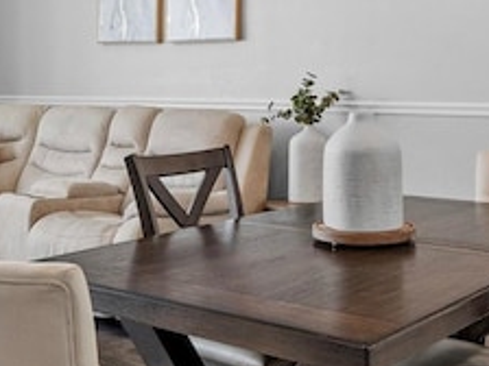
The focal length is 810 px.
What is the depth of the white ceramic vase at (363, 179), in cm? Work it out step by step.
Opposite edges: (363, 111), (363, 232)
Actual span ≈ 28.2 cm
Span in pixels = 232 - 111 = 121 px
Distance = focal length × actual span / span in pixels = 810 × 28.2 / 121 = 188.8 cm
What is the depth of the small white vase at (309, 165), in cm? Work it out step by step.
Opposite edges: (308, 126), (302, 203)
Actual span ≈ 37.5 cm
Span in pixels = √((308 - 302)² + (203 - 126)²) = 77 px
Distance = focal length × actual span / span in pixels = 810 × 37.5 / 77 = 394.5 cm
